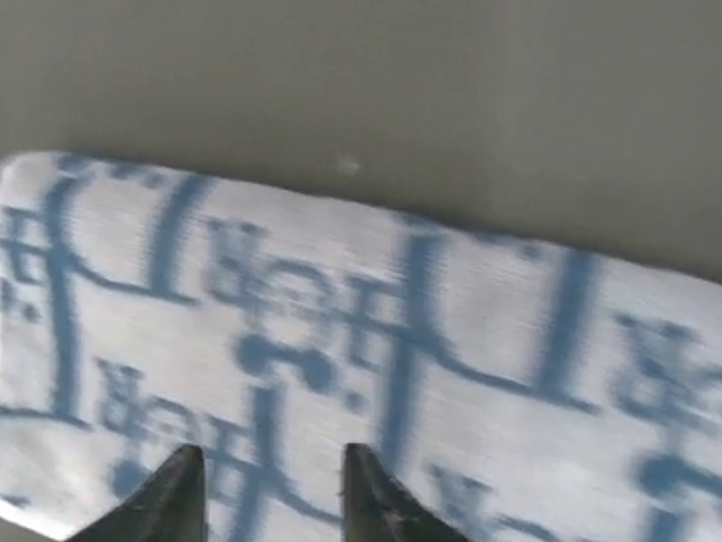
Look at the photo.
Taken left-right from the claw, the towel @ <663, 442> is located 9 cm to the right.
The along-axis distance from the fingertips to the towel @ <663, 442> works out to 2 cm.
